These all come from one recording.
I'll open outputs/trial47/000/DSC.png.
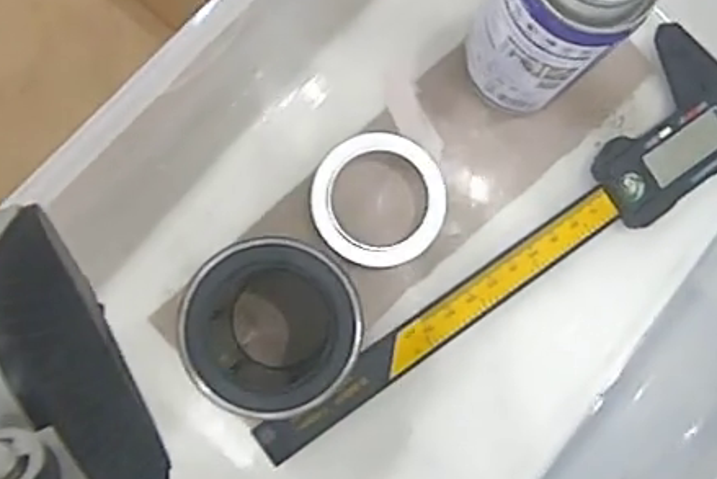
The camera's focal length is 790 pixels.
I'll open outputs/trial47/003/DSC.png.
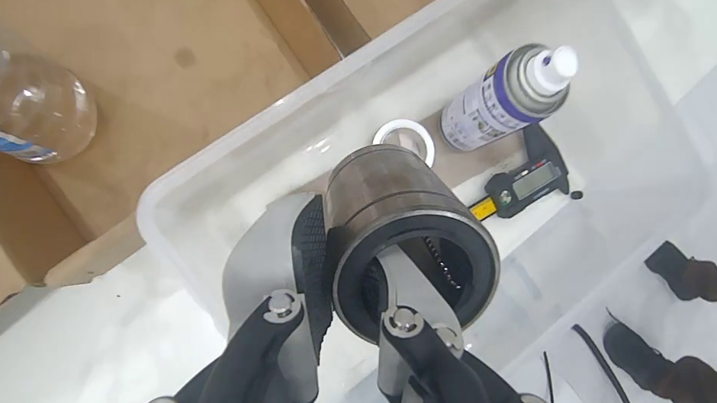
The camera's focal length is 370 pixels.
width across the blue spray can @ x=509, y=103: 4.1 centimetres.
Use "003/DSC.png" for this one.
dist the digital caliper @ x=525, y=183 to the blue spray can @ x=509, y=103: 10.5 centimetres.
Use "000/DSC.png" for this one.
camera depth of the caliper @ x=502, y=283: 29.7 centimetres.
